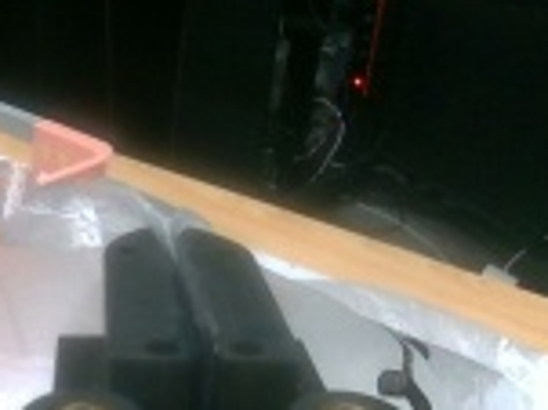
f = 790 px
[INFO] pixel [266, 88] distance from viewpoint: 6 ft.
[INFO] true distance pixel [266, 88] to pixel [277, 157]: 1 ft.
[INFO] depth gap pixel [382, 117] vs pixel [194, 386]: 7 ft.
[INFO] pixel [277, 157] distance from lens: 7 ft.
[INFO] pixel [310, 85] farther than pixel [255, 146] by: 1 ft.
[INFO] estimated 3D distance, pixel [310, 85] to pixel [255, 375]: 7 ft.
